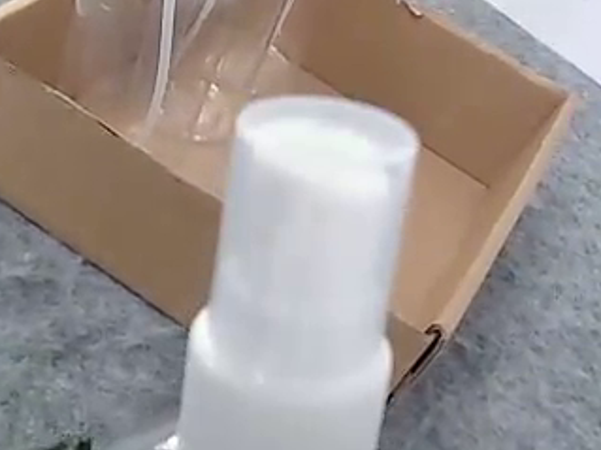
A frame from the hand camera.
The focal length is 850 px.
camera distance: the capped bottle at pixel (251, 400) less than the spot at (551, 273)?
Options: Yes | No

Yes

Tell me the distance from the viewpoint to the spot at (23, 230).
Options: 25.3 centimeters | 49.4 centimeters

25.3 centimeters

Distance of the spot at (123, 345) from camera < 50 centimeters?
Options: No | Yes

Yes

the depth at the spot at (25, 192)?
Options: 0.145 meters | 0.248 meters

0.248 meters

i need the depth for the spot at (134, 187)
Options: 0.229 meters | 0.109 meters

0.229 meters

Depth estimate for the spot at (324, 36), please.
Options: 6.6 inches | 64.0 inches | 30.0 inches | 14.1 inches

14.1 inches

